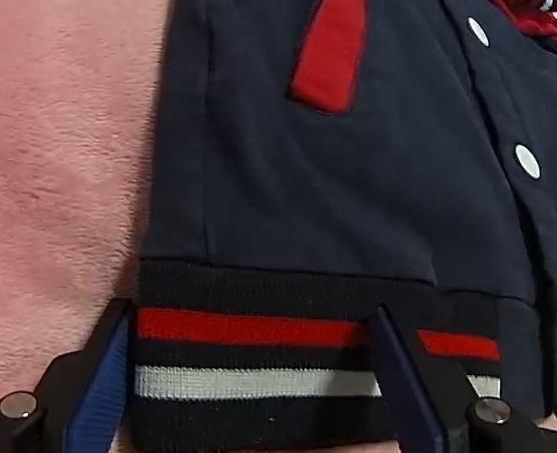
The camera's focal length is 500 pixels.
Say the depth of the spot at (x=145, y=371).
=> 9.3 centimetres
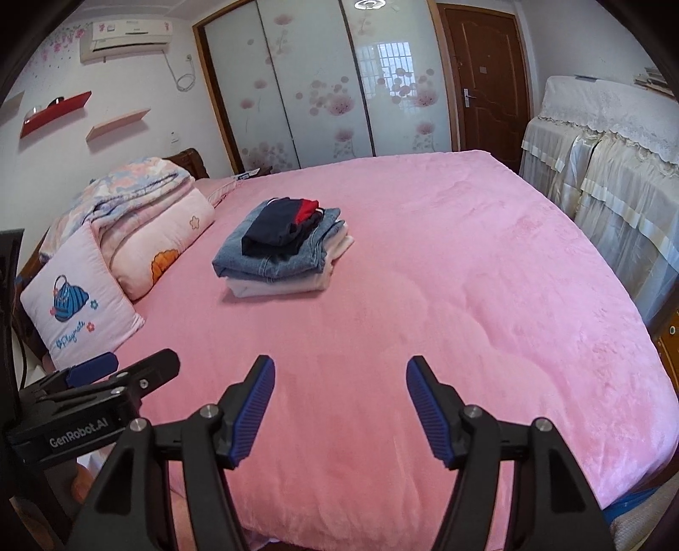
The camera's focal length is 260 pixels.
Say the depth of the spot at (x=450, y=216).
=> 71.2 centimetres
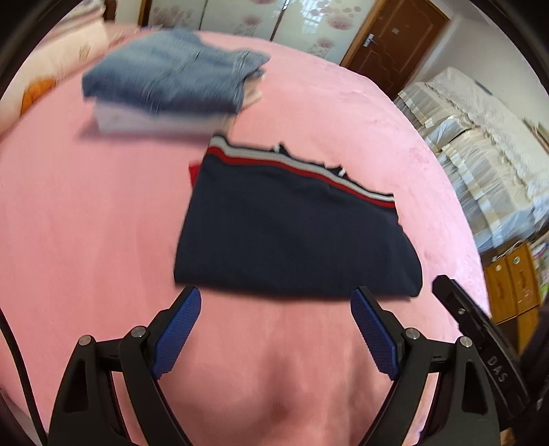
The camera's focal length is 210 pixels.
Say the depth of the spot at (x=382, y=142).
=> 48.1 centimetres
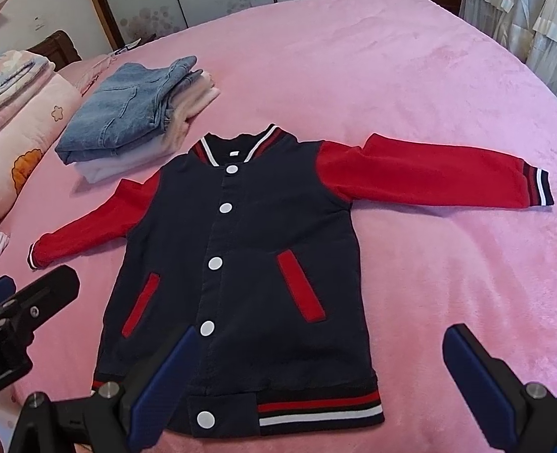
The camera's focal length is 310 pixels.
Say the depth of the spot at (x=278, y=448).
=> 21.3 centimetres
